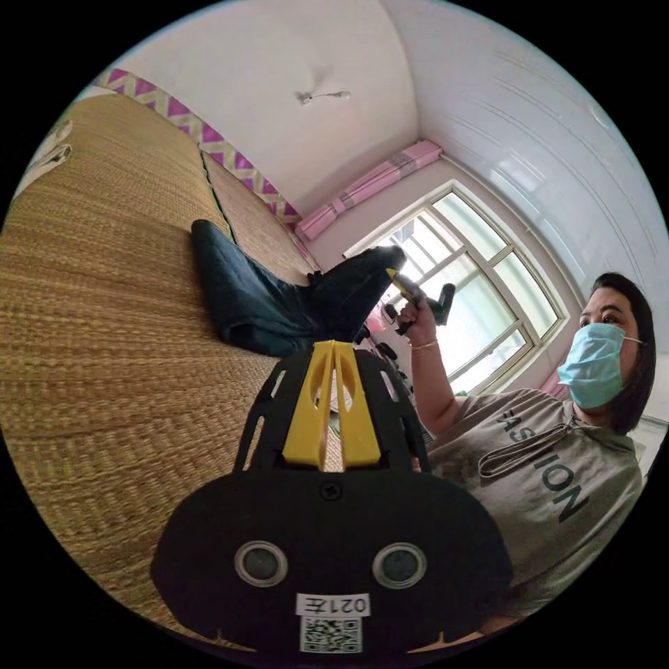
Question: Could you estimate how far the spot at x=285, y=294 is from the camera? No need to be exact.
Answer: 50 cm

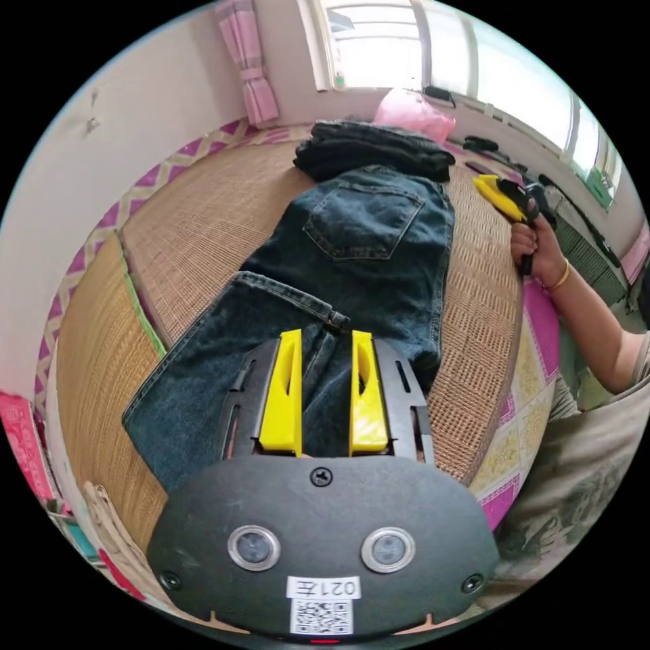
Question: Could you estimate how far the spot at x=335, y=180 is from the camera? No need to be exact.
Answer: 33 cm

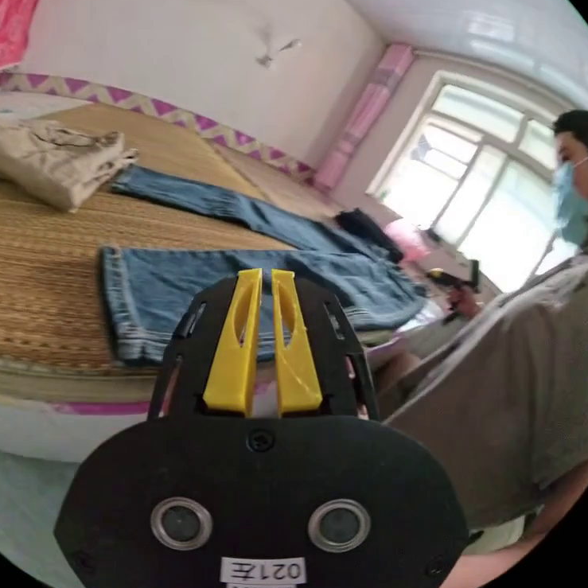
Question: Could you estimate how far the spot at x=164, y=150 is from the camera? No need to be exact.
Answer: 66 cm

